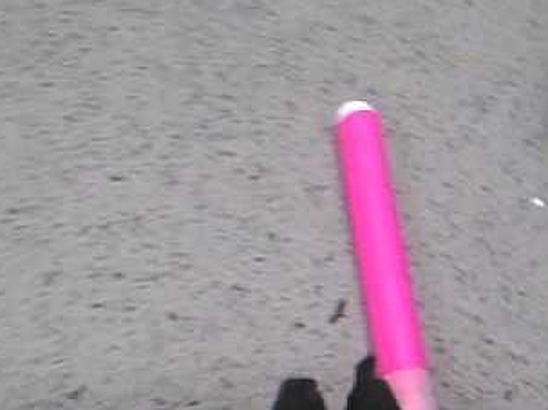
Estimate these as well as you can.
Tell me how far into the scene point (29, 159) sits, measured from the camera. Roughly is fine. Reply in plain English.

The image puts point (29, 159) at a depth of 11 in.

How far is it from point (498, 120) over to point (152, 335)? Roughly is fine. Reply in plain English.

A straight line from point (498, 120) to point (152, 335) would be 6 in long.

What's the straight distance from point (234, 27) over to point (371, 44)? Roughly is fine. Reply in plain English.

The segment joining point (234, 27) and point (371, 44) has a length of 2 in.

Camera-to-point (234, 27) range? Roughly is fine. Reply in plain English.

Point (234, 27) appears at a camera distance of 13 in.

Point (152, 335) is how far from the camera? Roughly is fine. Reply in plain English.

The z-distance from the camera to point (152, 335) is 11 in.

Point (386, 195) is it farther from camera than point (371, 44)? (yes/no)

no

